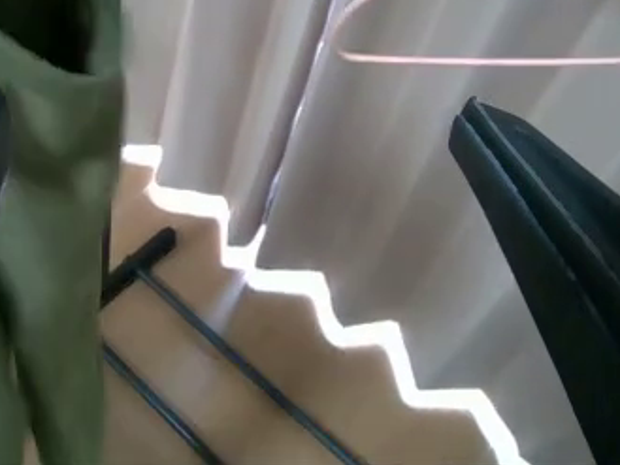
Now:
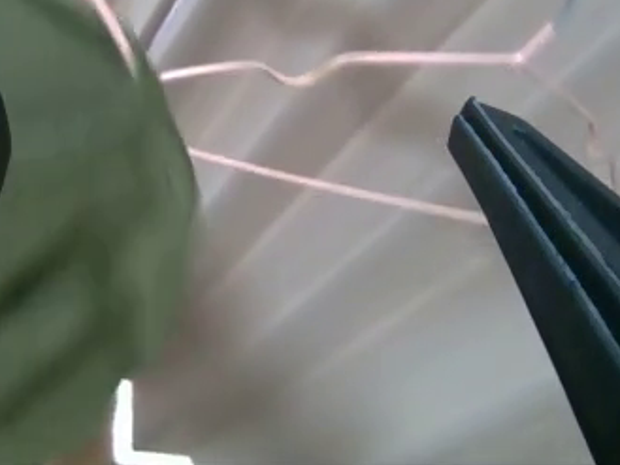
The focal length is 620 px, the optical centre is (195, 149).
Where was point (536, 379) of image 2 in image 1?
out of view
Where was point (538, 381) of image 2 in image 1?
out of view
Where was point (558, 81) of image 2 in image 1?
out of view
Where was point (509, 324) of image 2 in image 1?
out of view
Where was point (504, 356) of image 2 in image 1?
out of view
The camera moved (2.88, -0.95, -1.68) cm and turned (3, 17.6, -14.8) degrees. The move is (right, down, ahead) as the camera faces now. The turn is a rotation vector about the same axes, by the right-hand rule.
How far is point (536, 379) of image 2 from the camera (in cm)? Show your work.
Match in image 1: out of view, so can't triangulate
Estimated depth ≈ 69.3 cm
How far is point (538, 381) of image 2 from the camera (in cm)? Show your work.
Match in image 1: out of view, so can't triangulate
Estimated depth ≈ 69.3 cm
